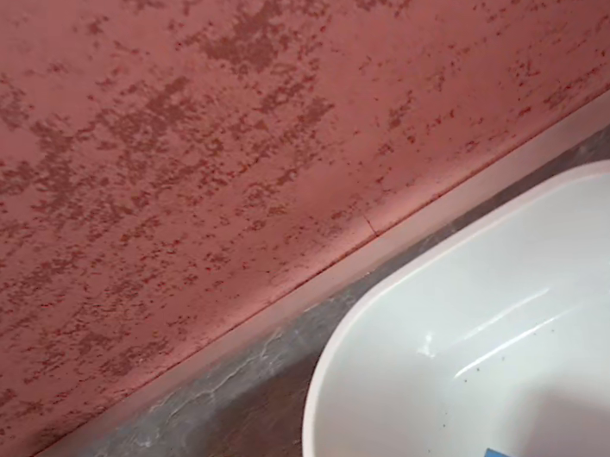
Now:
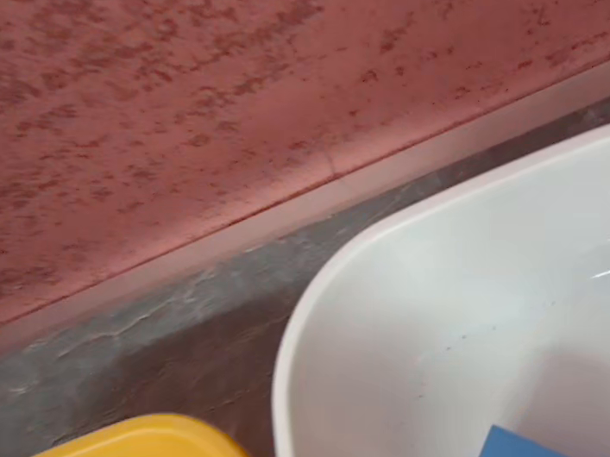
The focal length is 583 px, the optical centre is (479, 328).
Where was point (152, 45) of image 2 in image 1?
[206, 160]
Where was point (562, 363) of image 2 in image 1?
[561, 385]
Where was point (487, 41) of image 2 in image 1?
[484, 100]
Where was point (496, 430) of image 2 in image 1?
[490, 453]
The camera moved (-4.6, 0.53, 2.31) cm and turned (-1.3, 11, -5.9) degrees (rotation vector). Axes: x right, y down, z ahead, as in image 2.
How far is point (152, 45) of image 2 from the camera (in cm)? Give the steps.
Match in image 1: (206, 160)
Lens distortion: small, but non-square pixels can throw off triangulation
Estimated depth ≈ 22.2 cm
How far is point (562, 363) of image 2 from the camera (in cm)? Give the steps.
Match in image 1: (561, 385)
Lens distortion: small
With the camera's turn undone = (561, 385) rotated by (1.3, -11, 5.9) degrees = (443, 374)
Parallax in x = 443 − 562 = -119 px
Pixels from centre = 443 − 479 = -36 px
Depth = (focal length × move right − pixels from centre × move ahead) / parallax = (583 × (-4.6) − (-36) × 2.31) / (-119) = (-2681.8 − (-83.16)) / (-119) = -2598.64 / (-119) = 21.8 cm
